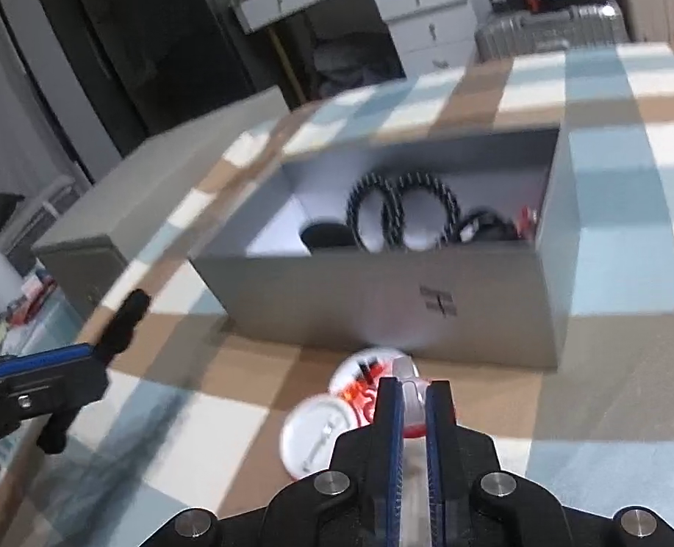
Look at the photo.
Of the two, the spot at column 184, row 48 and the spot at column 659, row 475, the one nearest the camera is the spot at column 659, row 475.
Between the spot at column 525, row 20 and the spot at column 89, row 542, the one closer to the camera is the spot at column 89, row 542.
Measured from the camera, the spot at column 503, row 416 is 6 inches away.
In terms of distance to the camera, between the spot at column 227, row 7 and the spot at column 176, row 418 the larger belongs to the spot at column 227, row 7.
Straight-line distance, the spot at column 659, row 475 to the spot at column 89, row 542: 11 inches.
